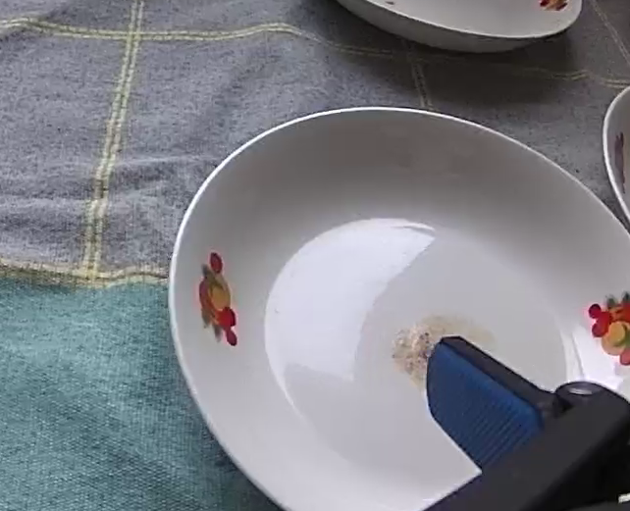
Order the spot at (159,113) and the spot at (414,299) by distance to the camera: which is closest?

The spot at (414,299).

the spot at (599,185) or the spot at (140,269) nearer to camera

The spot at (140,269).

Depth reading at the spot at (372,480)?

About 8.6 inches.

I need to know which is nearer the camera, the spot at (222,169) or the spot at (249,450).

The spot at (249,450).

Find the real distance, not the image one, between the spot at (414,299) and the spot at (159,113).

About 5.4 inches.

